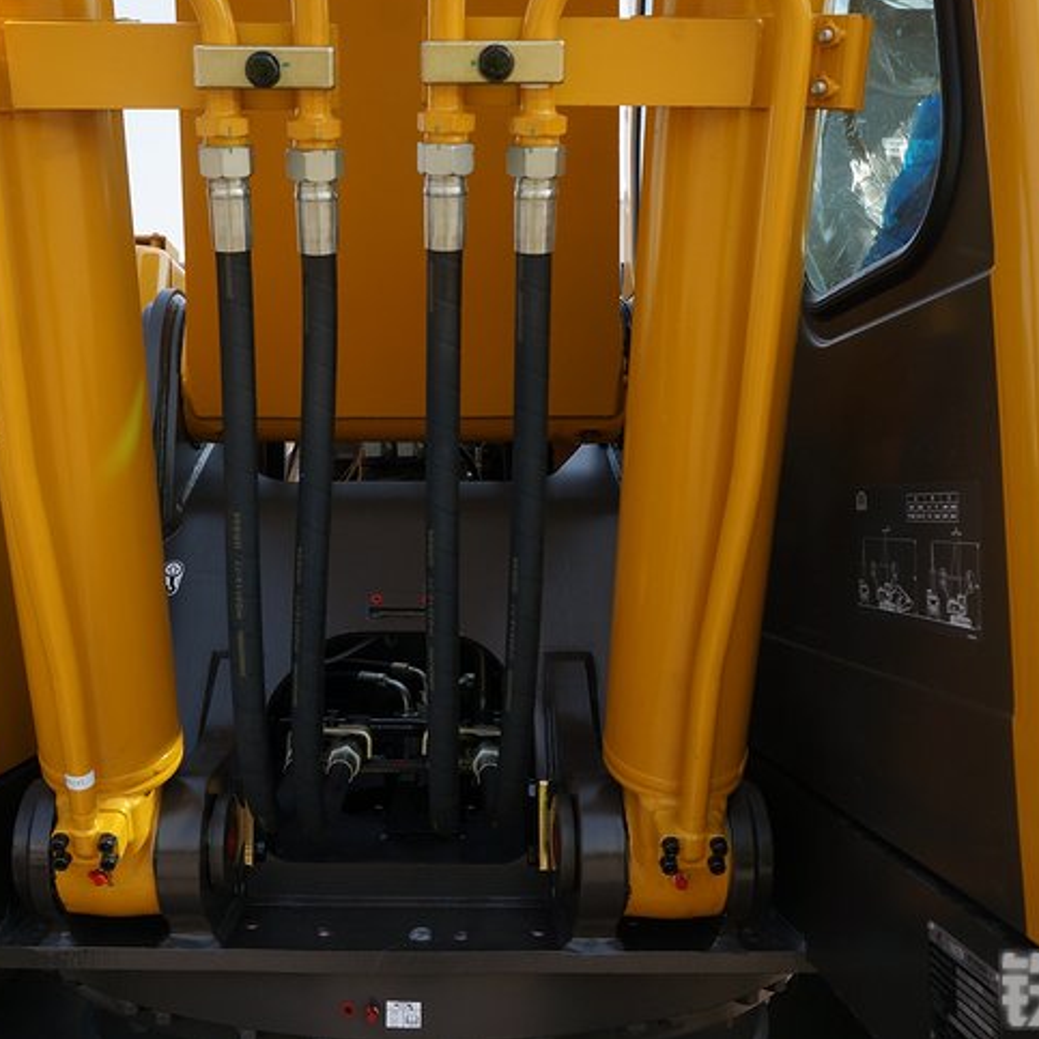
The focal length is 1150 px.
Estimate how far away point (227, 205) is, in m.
0.962
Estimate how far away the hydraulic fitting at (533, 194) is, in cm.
98.5
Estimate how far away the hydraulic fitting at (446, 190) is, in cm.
98.5
